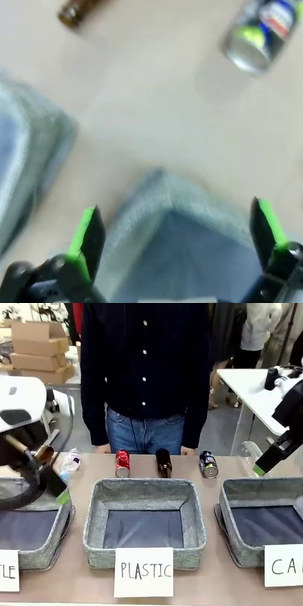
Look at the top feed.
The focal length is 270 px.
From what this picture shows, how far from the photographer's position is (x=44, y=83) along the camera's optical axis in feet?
0.849

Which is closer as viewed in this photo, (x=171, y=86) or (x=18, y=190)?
(x=18, y=190)

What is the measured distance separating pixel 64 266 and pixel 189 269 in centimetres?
20.0

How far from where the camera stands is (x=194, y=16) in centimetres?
27.1

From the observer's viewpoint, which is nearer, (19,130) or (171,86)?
(19,130)

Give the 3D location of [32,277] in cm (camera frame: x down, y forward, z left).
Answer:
(4.8, 9.0, 4.6)

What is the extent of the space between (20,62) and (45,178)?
125 millimetres

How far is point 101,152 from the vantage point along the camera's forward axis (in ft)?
0.867

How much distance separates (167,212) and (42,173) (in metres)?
0.126

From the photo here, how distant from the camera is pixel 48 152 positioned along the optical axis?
21.5 centimetres

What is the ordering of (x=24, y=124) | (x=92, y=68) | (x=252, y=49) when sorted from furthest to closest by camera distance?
(x=92, y=68)
(x=252, y=49)
(x=24, y=124)

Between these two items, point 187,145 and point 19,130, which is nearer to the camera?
point 19,130

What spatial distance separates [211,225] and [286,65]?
0.201 meters

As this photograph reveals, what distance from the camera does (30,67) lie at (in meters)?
0.257

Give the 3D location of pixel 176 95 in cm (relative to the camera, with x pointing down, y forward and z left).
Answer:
(-5.6, 27.0, -2.5)

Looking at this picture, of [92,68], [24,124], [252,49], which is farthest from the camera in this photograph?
[92,68]

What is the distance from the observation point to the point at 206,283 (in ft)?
0.875

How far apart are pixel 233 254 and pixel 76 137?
0.669 feet

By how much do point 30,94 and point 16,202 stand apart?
0.415 feet

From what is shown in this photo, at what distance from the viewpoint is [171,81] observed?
26.9cm

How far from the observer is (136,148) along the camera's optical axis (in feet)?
0.876

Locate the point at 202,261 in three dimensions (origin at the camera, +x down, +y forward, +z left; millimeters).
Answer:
(116, 266, -53)

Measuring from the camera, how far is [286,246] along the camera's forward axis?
0.096m
